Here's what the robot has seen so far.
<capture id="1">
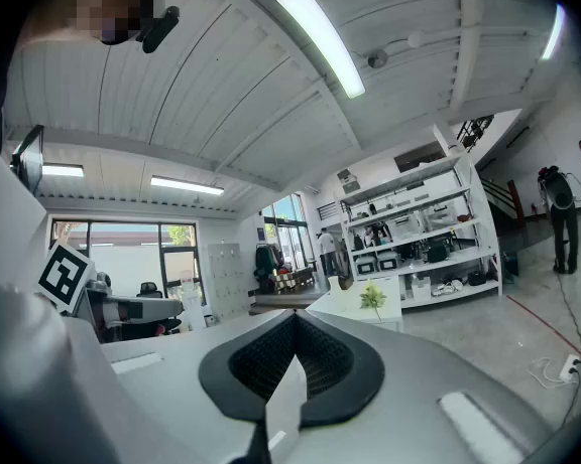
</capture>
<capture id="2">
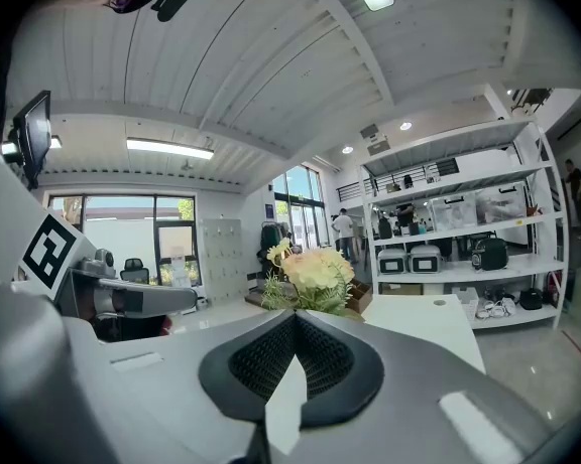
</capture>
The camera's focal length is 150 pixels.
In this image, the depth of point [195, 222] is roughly 3.20 meters.
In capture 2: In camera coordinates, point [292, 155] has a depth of 2.57 meters.
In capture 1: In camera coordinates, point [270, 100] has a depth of 1.38 meters.
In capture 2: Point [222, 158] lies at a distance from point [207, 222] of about 1.27 meters.
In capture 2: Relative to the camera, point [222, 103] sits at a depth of 1.40 meters.
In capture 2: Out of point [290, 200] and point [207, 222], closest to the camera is point [207, 222].
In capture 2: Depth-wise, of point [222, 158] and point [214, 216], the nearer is point [222, 158].
